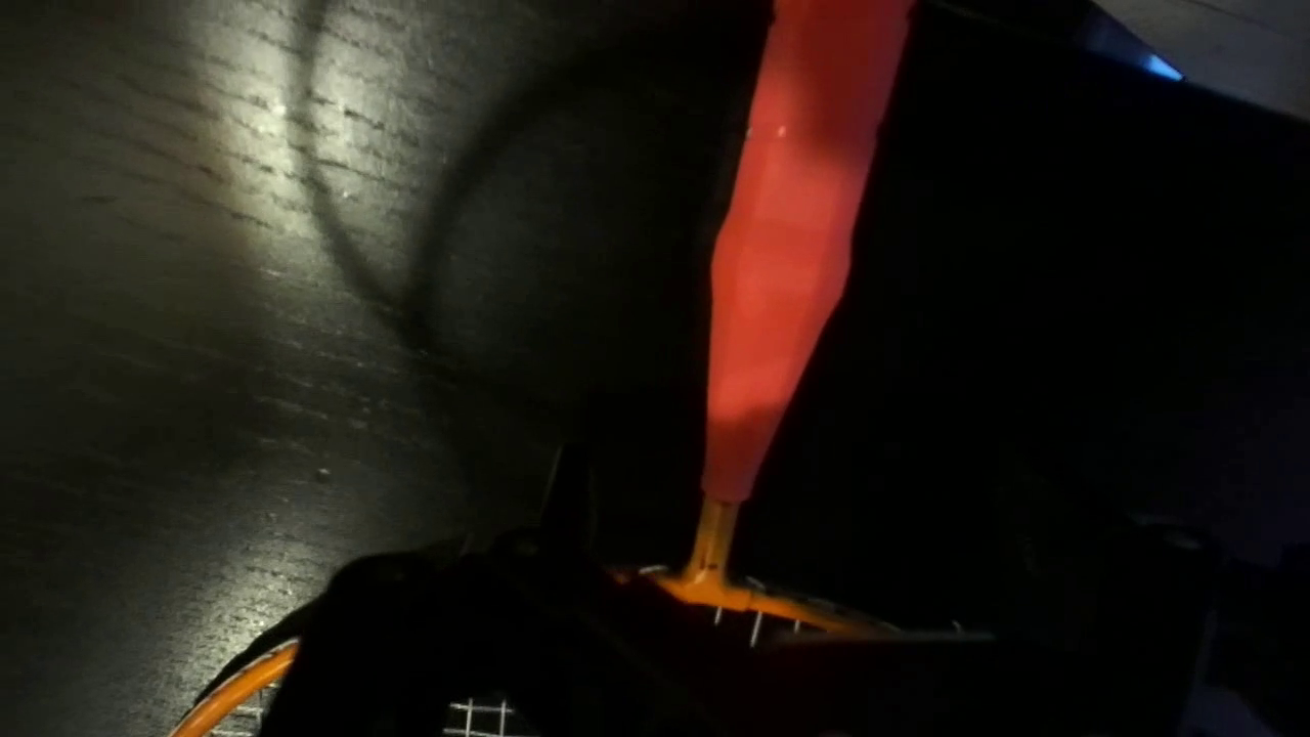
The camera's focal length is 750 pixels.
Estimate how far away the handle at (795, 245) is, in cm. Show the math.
Physical size ~ 2.7 cm
Edges: (720, 227), (850, 259)
Size in pixels = sqrt((850 - 720)**2 + (259 - 227)**2) = 134 px
Distance from the camera = focal length * physical size / size in pixels = 750 * 2.7 / 134 = 15.1 cm
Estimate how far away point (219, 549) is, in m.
0.189
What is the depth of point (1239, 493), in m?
0.189
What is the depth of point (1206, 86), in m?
0.155
